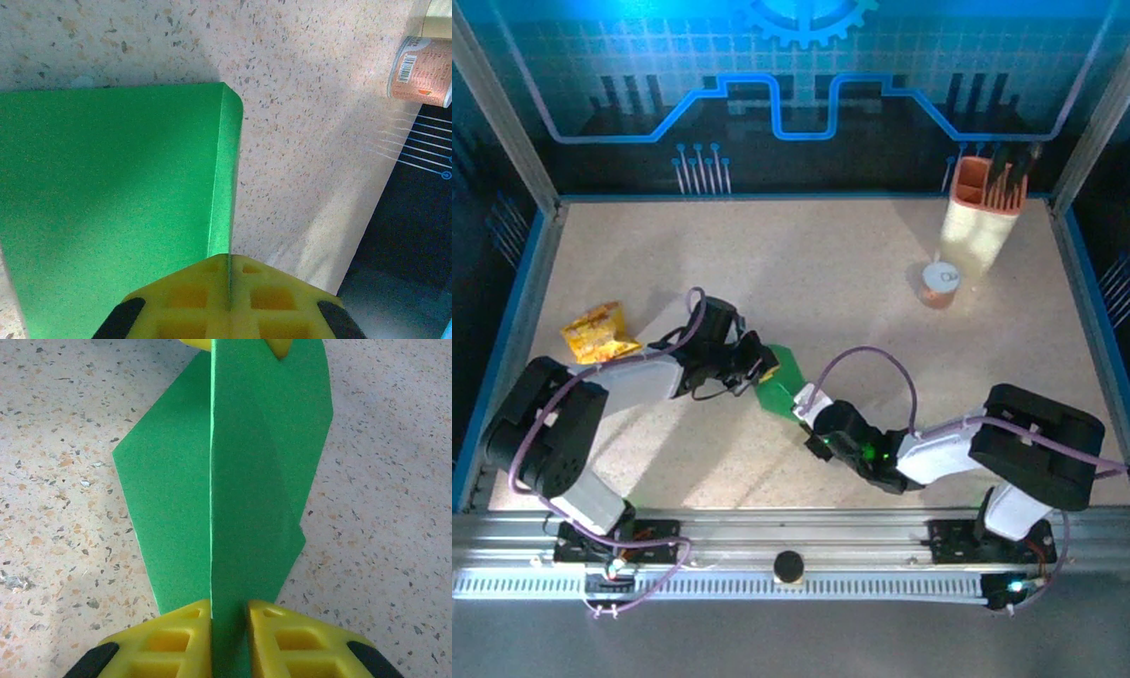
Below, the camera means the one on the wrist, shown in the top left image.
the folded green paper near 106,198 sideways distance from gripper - 5 centimeters to the left.
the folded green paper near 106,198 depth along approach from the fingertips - 2 centimeters.
